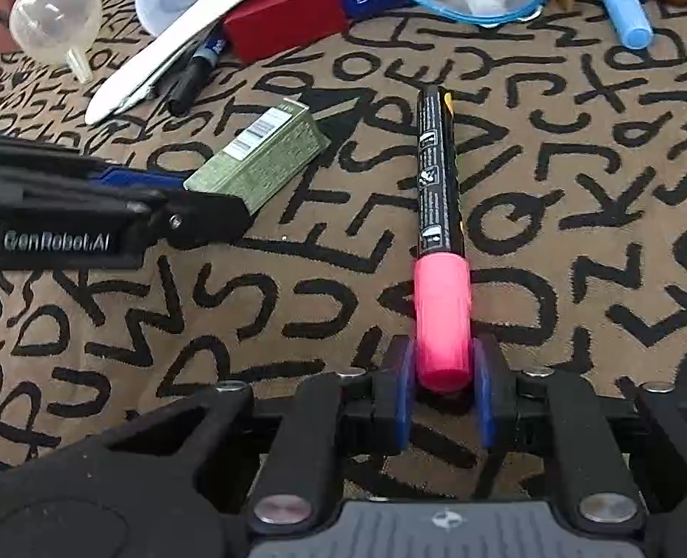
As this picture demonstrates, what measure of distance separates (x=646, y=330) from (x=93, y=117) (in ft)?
1.174

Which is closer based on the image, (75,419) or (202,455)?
(202,455)

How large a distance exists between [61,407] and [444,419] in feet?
0.537

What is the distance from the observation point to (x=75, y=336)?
0.774 ft

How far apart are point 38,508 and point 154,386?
154 mm

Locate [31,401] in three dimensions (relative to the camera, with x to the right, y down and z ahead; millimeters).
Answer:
(-146, 59, 222)

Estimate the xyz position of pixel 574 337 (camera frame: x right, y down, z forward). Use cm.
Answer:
(7.3, 2.0, 16.5)

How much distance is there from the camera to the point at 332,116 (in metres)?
0.267

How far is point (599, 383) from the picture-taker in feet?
0.502

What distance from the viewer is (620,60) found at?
0.774 ft

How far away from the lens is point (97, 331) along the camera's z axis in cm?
23.3

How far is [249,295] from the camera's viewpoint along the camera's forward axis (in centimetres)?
21.7

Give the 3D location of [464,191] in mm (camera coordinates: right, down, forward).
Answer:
(48, -35, 217)

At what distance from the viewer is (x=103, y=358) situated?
0.223 meters

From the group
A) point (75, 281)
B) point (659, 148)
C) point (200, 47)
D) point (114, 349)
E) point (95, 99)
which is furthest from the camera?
point (95, 99)

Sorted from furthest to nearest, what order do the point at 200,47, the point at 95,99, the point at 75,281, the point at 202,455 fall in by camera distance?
1. the point at 95,99
2. the point at 200,47
3. the point at 75,281
4. the point at 202,455

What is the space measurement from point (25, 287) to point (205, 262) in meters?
0.124

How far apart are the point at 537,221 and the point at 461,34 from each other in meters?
0.142

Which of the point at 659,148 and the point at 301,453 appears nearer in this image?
the point at 301,453

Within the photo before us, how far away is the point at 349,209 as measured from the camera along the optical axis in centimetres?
22.8

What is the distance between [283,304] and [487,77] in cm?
15.0

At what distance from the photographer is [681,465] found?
6.1 cm
